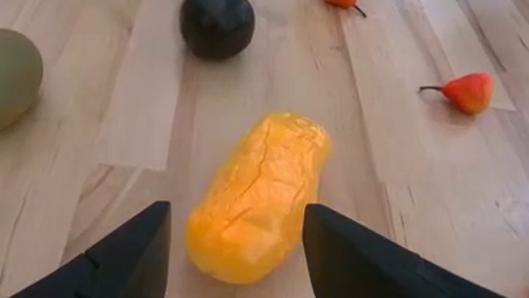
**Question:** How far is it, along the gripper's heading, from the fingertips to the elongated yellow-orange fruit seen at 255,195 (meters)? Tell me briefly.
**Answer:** The axial distance from the jaws to the elongated yellow-orange fruit seen at 255,195 is 0.080m.

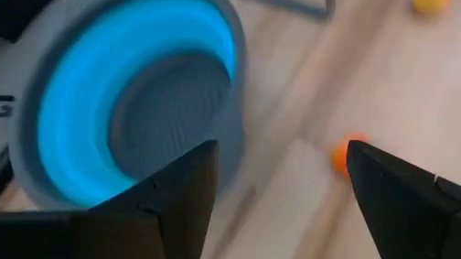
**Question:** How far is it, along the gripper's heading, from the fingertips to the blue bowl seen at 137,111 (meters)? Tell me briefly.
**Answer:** The axial distance from the jaws to the blue bowl seen at 137,111 is 0.183m.

